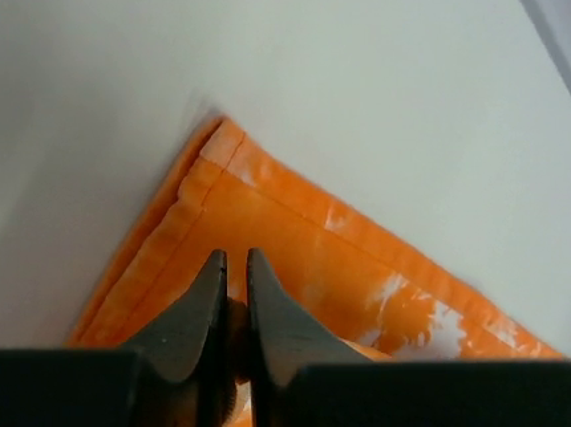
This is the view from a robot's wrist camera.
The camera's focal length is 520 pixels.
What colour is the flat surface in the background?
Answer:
White or light grey
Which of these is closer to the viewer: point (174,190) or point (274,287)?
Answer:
point (274,287)
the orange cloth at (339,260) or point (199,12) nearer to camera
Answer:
point (199,12)
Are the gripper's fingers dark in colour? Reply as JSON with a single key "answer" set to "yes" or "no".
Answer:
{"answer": "yes"}
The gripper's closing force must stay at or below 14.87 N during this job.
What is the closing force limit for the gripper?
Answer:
14.87 N
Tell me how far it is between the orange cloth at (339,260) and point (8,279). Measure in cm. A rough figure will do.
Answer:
roughly 16 cm
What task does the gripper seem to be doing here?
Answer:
It seems to be handling a piece of cloth, perhaps to fold or move it.
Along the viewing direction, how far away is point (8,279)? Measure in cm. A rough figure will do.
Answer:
roughly 17 cm
